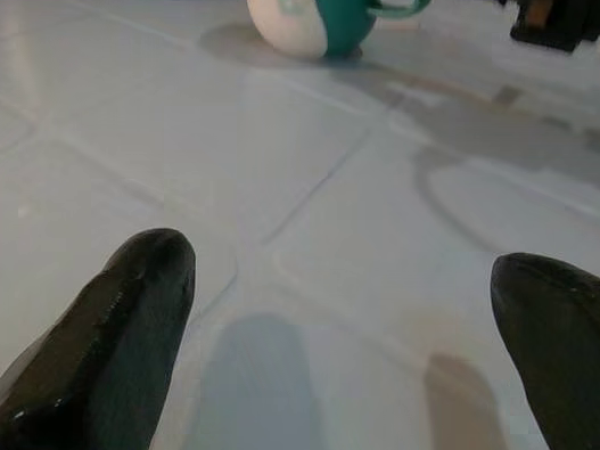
front-most of the spot at column 558, row 349, the mug at pixel column 317, row 3: The spot at column 558, row 349.
3D distance between the spot at column 280, row 399 and the mug at pixel column 317, row 3: 202 mm.
the spot at column 558, row 92 compared to the spot at column 246, row 259, nearer: The spot at column 246, row 259.
Euclidean the spot at column 558, row 92–the spot at column 246, row 259: 239 mm.
proximity winner the spot at column 301, row 250 vs the spot at column 572, row 374: The spot at column 572, row 374.
the spot at column 452, row 234 distance from the spot at column 558, row 349: 95 mm.
closer to viewer the spot at column 452, row 234 vs the spot at column 280, row 399: The spot at column 280, row 399.
distance between the spot at column 301, row 250 and the spot at column 572, row 374: 95 mm.
